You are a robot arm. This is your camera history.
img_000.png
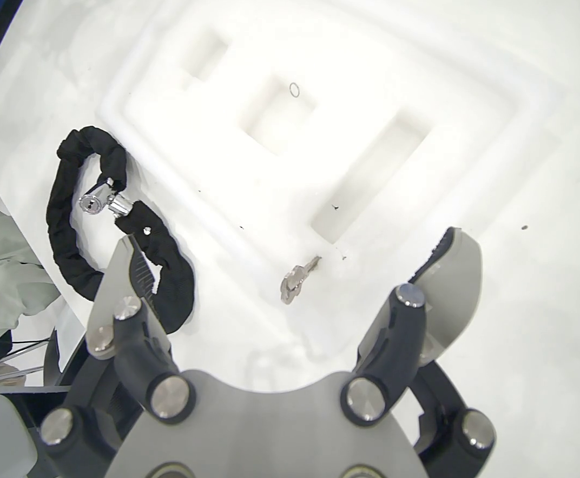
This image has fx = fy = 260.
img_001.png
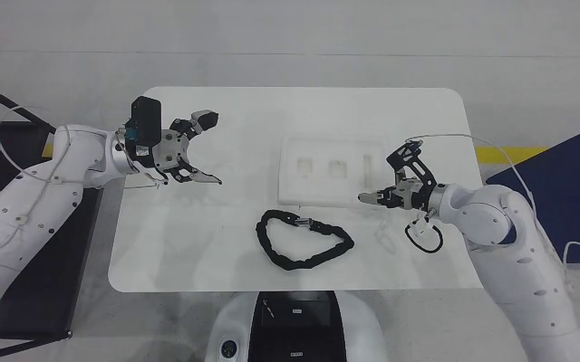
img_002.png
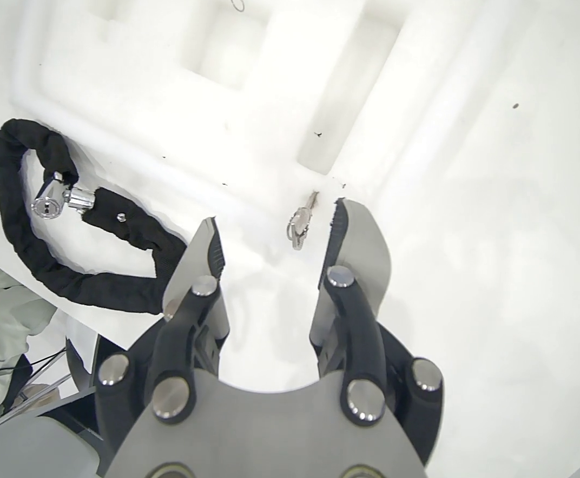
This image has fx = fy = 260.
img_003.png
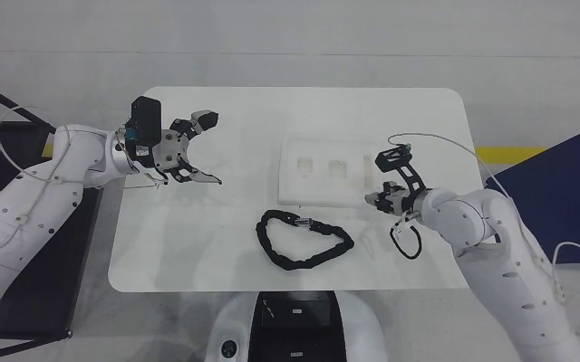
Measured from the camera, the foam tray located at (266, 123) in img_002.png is 16 centimeters away.
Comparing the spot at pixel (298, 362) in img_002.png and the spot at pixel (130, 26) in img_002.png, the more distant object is the spot at pixel (298, 362) in img_002.png.
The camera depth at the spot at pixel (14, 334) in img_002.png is 56 centimeters.
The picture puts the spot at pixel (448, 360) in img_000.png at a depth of 19 centimeters.
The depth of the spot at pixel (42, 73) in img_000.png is 32 centimeters.
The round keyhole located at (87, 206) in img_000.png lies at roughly 21 centimeters from the camera.
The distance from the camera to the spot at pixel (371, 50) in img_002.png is 14 centimeters.
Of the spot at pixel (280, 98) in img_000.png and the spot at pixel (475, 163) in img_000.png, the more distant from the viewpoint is the spot at pixel (280, 98) in img_000.png.
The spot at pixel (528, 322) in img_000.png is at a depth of 17 centimeters.
